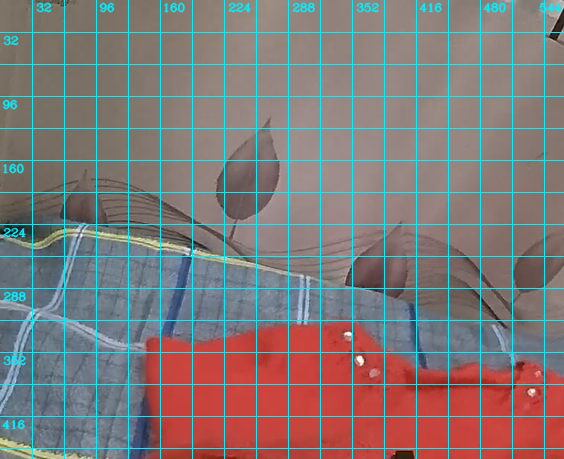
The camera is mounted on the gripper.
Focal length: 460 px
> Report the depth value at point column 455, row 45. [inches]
Roughly 12.9 in.
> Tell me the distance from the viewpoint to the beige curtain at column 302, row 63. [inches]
The depth is 13.9 in.
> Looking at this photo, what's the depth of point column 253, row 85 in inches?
Its depth is about 14.3 in.
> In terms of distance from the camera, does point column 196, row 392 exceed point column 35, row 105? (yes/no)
no
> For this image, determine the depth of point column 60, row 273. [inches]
Depth: 14.0 in.
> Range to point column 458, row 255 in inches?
It's about 15.9 in away.
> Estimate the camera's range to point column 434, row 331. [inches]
About 15.7 in from the camera.
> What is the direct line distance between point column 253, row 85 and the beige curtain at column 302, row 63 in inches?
The distance is about 1.7 in.
